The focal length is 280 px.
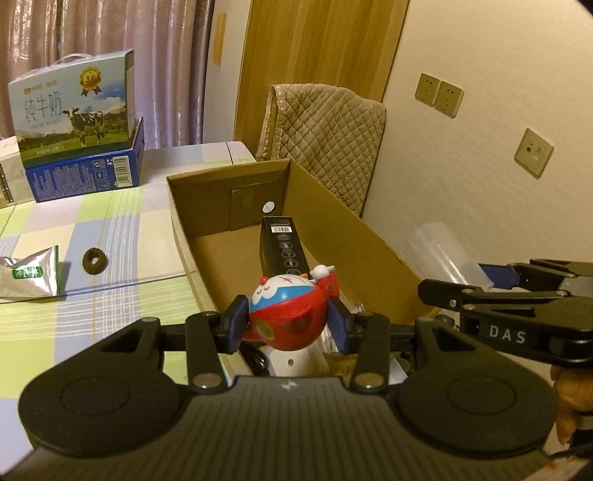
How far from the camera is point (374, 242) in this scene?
1.116ft

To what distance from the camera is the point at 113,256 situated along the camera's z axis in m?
0.40

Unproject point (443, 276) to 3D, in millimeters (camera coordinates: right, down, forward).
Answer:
(115, 31, 182)

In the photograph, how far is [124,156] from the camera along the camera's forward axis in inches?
19.13

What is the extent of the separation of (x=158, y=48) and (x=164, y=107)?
0.34 m

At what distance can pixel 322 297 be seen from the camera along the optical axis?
5.66 inches

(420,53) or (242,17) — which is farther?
(420,53)

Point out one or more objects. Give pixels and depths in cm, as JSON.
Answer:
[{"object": "cardboard box", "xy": [356, 237], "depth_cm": 36.8}, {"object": "black carton", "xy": [284, 246], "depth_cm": 36.7}]

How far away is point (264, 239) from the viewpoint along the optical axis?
40.2 cm

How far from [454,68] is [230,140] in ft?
2.35

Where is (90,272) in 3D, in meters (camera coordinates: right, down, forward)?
(-0.319, 0.062, 0.359)

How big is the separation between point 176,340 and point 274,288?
63 millimetres

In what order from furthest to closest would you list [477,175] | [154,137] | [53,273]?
[154,137] > [477,175] > [53,273]

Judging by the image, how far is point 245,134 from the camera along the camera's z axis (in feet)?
2.56

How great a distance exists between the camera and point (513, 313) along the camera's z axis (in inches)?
3.80

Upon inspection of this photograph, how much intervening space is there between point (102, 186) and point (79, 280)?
9.92 inches

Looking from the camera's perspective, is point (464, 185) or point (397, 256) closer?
point (397, 256)

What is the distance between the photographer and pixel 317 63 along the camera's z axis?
2.293ft
